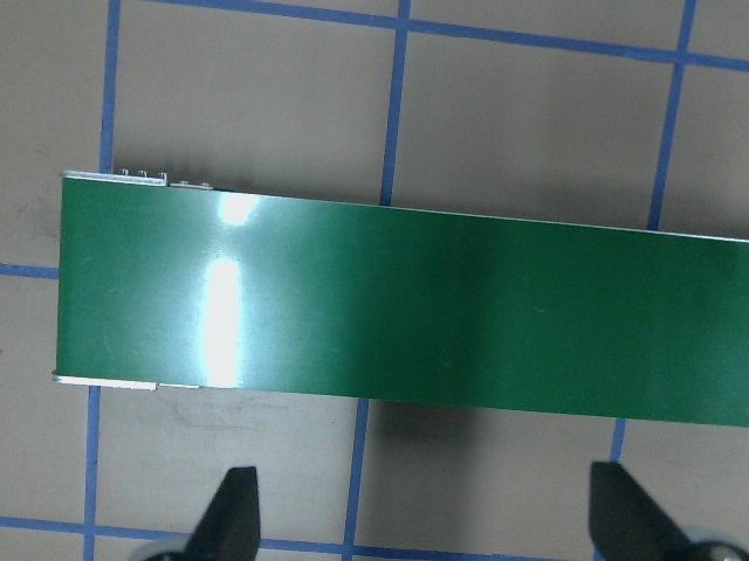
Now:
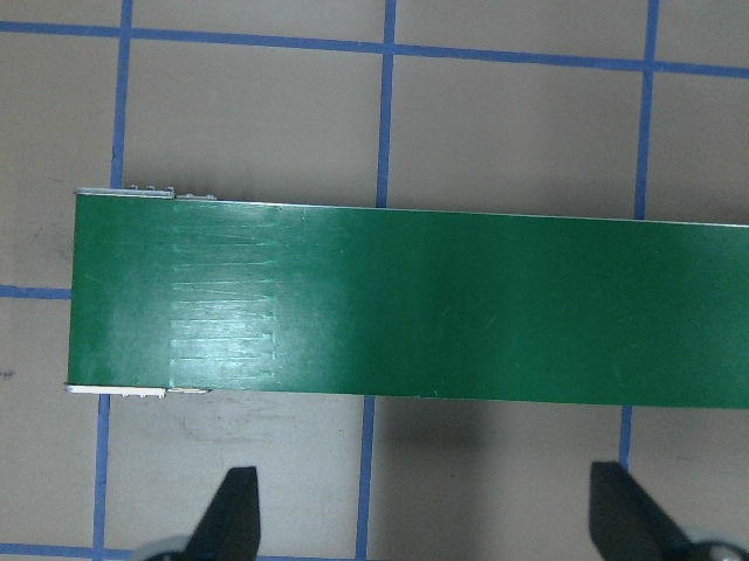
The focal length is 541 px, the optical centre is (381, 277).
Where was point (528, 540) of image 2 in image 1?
[513, 534]
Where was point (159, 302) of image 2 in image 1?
[151, 294]
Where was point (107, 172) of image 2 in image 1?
[95, 146]
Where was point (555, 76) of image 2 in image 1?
[579, 64]
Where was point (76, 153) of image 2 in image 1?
[63, 124]
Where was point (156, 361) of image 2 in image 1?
[147, 355]
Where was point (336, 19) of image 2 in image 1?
out of view
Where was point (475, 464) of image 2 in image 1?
[466, 460]
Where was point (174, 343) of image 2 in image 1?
[166, 337]
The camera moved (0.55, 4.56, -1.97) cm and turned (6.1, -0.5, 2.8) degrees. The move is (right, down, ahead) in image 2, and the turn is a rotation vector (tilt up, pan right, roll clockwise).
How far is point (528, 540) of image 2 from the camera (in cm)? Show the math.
Same point in image 1: (513, 534)
Lens distortion: small
With the camera's turn undone = (513, 534) rotated by (-6.1, 0.5, -2.8) degrees = (541, 602)
Shift in y = 602 − 540 = 62 px
Pixels from centre = 602 − 277 = 325 px
Depth = (focal length × move down − pixels from centre × move ahead) / shift = (541 × 4.56 − 325 × (-1.97)) / 62 = (2466.96 − (-640.25)) / 62 = 3107.21 / 62 = 50.1 cm
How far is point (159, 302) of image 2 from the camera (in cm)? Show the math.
Same point in image 1: (151, 294)
Lens distortion: small
With the camera's turn undone = (151, 294) rotated by (-6.1, 0.5, -2.8) degrees = (157, 363)
Shift in y = 363 − 302 = 61 px
Pixels from centre = 363 − 277 = 86 px
Depth = (focal length × move down − pixels from centre × move ahead) / shift = (541 × 4.56 − 86 × (-1.97)) / 61 = (2466.96 − (-169.42)) / 61 = 2636.38 / 61 = 43.2 cm
